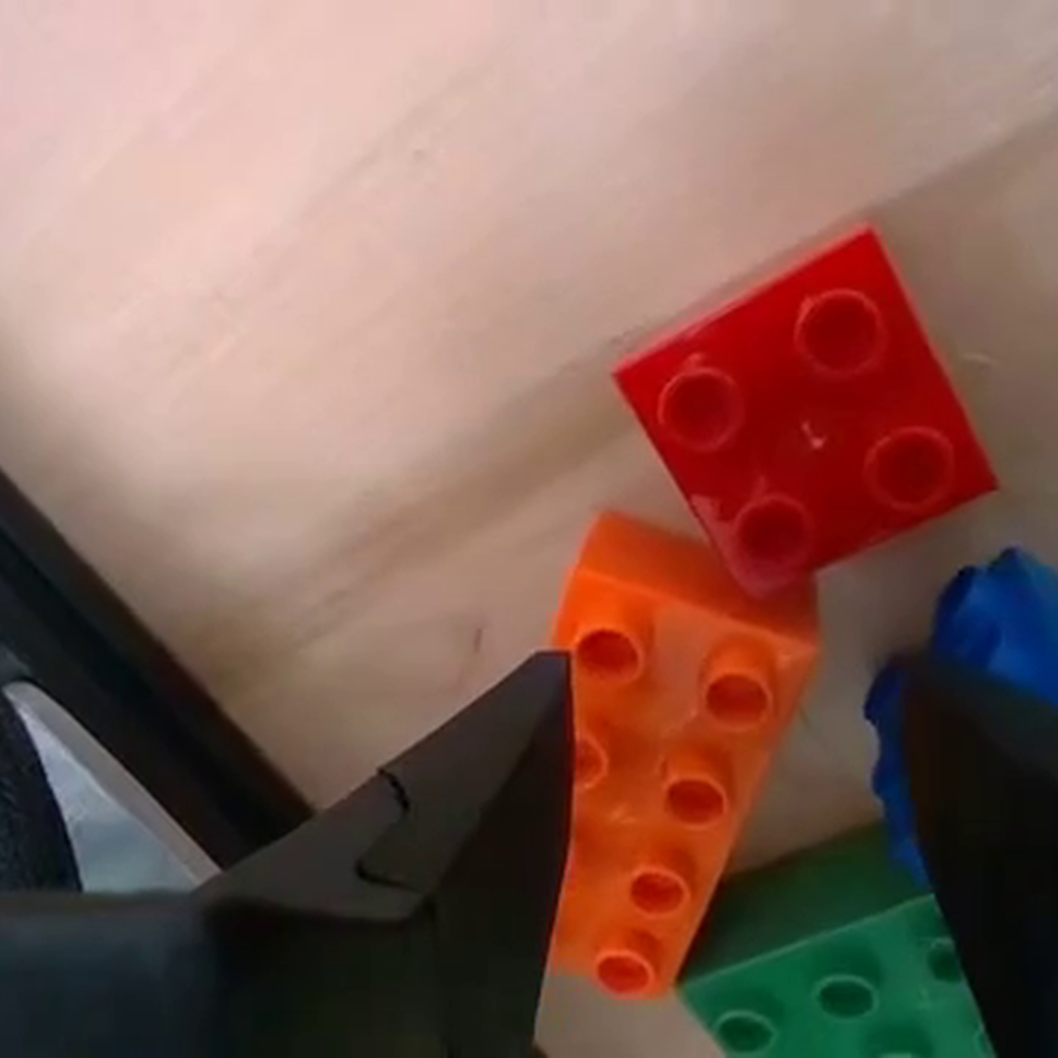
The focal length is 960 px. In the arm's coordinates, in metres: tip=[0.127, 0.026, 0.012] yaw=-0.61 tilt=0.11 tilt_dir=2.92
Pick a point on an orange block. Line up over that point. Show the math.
Orange block: pixel (603, 706)
Where the gripper would land: (725, 673)
Offset right in the image ≈ -0.015 m
Offset up in the image ≈ -0.007 m
Image right, in the arm's axes = (cos(yaw), sin(yaw)) = (cos(-0.61), sin(-0.61)) = (0.820, -0.573)
Image up, in the arm's axes = (-sin(yaw), cos(yaw)) = (0.573, 0.820)
Move = offset right * image right + offset up * image up = -0.015 * (0.820, -0.573) + (-0.007) * (0.573, 0.820) = (-0.016, 0.003) m
Goal = tip + move = (0.127, 0.026) + (-0.016, 0.003) = (0.111, 0.029) m
Length of the move = sqrt((-0.016)^2 + 0.003^2) = 0.016 m
Lined up before moving (within 0.02 m)? 0.016 < 0.02, so yes
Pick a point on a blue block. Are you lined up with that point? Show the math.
Blue block: pixel (1041, 653)
Where the gripper would land: (725, 673)
Offset right in the image ≈ 0.035 m
Offset up in the image ≈ 0.007 m
Image right, in the arm's axes = (cos(yaw), sin(yaw)) = (cos(-0.61), sin(-0.61)) = (0.820, -0.573)
Image up, in the arm's axes = (-sin(yaw), cos(yaw)) = (0.573, 0.820)
Move = offset right * image right + offset up * image up = 0.035 * (0.820, -0.573) + 0.007 * (0.573, 0.820) = (0.033, -0.014) m
Goal = tip + move = (0.127, 0.026) + (0.033, -0.014) = (0.160, 0.012) m
Length of the move = sqrt(0.033^2 + (-0.014)^2) = 0.036 m
Lined up (within 0.02 m)? 0.036 >= 0.02, so no
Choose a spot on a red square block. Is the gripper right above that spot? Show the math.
Red square block: pixel (806, 398)
Where the gripper would land: (725, 673)
Offset right in the image ≈ 0.008 m
Offset up in the image ≈ 0.035 m
Image right, in the arm's axes = (cos(yaw), sin(yaw)) = (cos(-0.61), sin(-0.61)) = (0.820, -0.573)
Image up, in the arm's axes = (-sin(yaw), cos(yaw)) = (0.573, 0.820)
Move = offset right * image right + offset up * image up = 0.008 * (0.820, -0.573) + 0.035 * (0.573, 0.820) = (0.027, 0.024) m
Goal = tip + move = (0.127, 0.026) + (0.027, 0.024) = (0.154, 0.050) m
Length of the move = sqrt(0.027^2 + 0.024^2) = 0.036 m
Lined up (within 0.02 m)? 0.036 >= 0.02, so no
